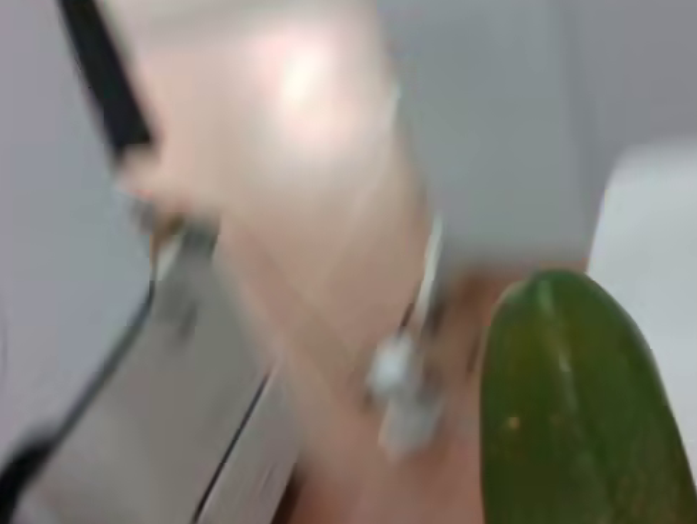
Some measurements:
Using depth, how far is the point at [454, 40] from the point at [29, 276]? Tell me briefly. roughly 0.82 metres
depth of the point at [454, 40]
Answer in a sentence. I'd say 1.38 metres.
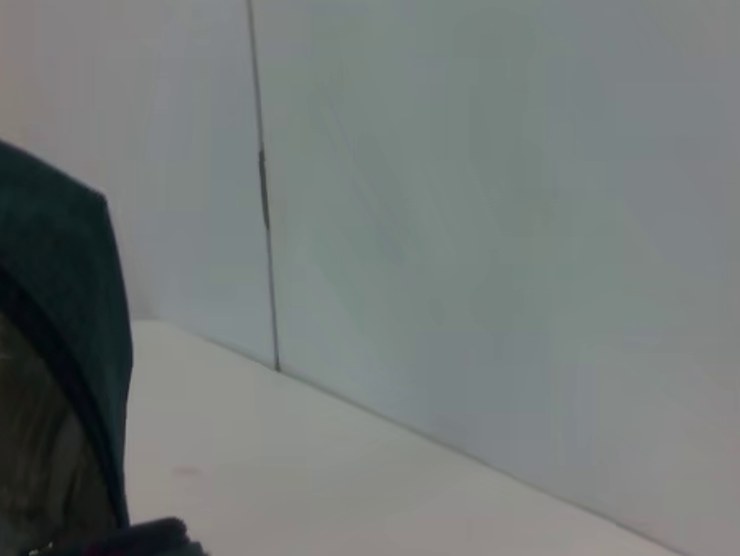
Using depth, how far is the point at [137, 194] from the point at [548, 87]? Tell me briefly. roughly 0.41 metres
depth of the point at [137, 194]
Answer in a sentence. I'd say 0.73 metres.
